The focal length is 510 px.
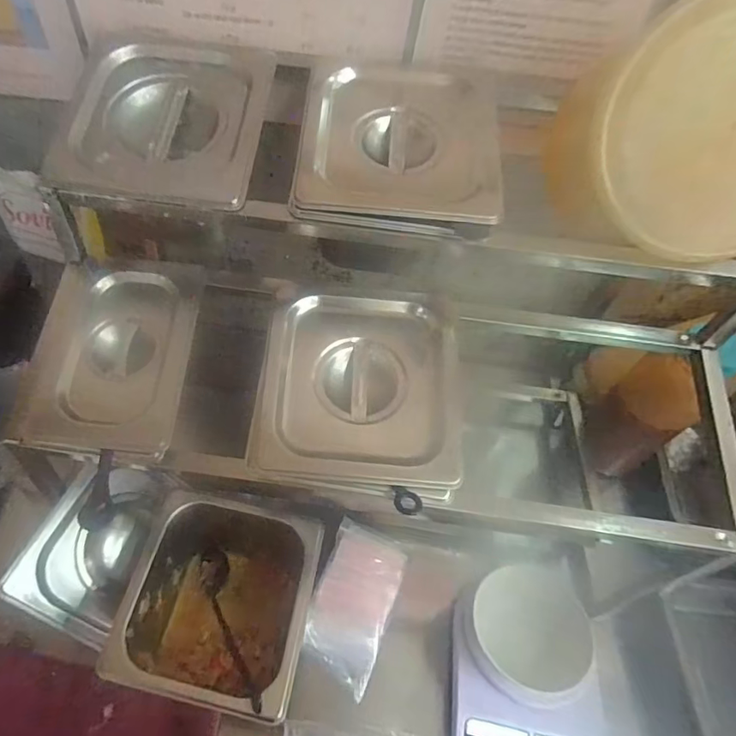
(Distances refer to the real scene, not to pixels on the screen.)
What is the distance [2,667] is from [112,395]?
0.329 m

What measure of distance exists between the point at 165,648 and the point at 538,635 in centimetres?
34.2

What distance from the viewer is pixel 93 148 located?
1.274 feet

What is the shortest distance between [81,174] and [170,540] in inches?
13.34

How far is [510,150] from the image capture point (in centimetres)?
51.9

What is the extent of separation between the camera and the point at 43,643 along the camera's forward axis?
1.556 feet

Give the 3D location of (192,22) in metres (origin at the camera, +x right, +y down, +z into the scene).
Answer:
(-0.160, -0.309, 0.445)

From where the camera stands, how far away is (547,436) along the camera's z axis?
2.493 ft

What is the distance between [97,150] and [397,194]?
0.245 m

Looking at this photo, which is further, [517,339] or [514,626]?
[517,339]

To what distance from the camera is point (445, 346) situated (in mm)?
442

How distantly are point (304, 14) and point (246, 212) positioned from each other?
19.7cm

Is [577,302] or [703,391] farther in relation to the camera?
[577,302]

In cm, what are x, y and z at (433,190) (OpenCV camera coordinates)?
(4.8, -13.9, 41.5)

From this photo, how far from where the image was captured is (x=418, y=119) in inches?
17.68

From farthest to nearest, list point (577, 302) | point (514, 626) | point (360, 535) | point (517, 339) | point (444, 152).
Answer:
1. point (517, 339)
2. point (577, 302)
3. point (360, 535)
4. point (514, 626)
5. point (444, 152)

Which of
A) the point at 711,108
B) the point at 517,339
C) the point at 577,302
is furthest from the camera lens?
the point at 517,339

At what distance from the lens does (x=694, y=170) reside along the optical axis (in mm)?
383

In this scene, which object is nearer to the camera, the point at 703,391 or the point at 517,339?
the point at 703,391

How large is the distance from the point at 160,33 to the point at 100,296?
0.831ft

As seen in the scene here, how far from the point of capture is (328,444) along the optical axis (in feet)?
1.300

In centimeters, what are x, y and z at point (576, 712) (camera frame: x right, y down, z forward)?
(19.0, 32.4, 49.9)

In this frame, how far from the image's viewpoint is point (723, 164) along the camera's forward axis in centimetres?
38.2
